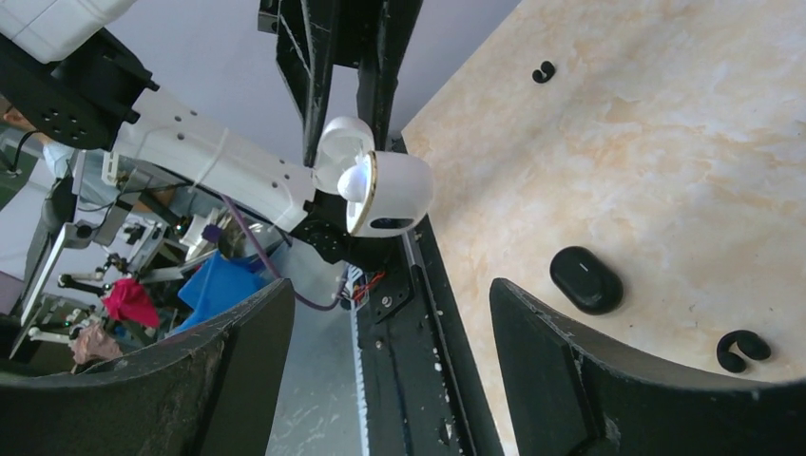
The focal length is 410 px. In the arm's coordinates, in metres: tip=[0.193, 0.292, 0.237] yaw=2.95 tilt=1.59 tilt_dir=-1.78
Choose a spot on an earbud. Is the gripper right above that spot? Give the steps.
Earbud: pixel (751, 344)
Going straight down, the gripper lands at: (637, 423)
Error right in the image ≈ 0.080 m
Error up in the image ≈ 0.024 m
Image right, in the arm's axes = (cos(yaw), sin(yaw)) = (cos(2.95), sin(2.95)) = (-0.982, 0.190)
Image up, in the arm's axes = (-sin(yaw), cos(yaw)) = (-0.190, -0.982)
Move = error right · image right + error up · image up = 0.080 · (-0.982, 0.190) + 0.024 · (-0.190, -0.982) = (-0.083, -0.008) m
Target = tip + move = (0.193, 0.292) + (-0.083, -0.008) = (0.110, 0.284) m
Distance to move = √((-0.083)² + (-0.008)²) = 0.083 m
Lined up (within 0.02 m)? 0.083 ≥ 0.02, so no
